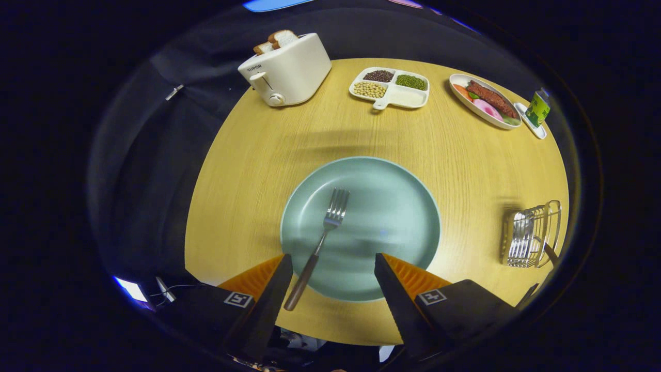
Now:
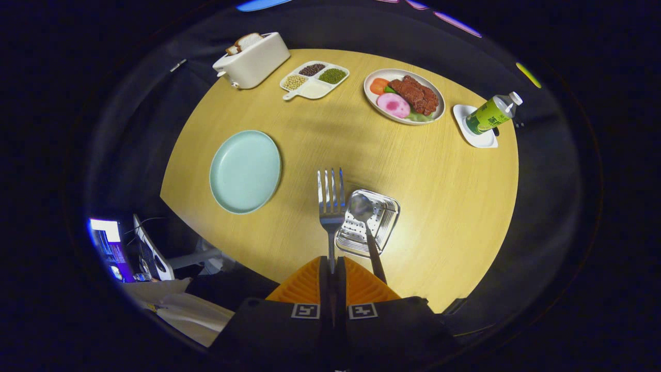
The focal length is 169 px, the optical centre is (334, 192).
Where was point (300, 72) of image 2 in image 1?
[368, 79]
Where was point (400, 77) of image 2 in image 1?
[467, 83]
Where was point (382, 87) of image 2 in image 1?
[465, 93]
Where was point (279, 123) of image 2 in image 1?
[383, 143]
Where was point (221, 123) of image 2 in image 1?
[269, 157]
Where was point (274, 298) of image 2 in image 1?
on the gripper
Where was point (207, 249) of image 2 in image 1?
hidden
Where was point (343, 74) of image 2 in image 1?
[421, 80]
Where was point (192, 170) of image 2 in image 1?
[233, 236]
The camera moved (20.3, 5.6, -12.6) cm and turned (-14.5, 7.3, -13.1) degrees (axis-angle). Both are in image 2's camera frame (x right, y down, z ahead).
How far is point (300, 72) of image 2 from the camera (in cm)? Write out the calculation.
Match in image 1: (368, 79)
Lens distortion: too large to triangulate
Depth by eye ≈ 34.9 cm
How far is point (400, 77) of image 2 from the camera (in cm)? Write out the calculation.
Match in image 1: (467, 83)
Lens distortion: too large to triangulate
Depth by eye ≈ 32.0 cm
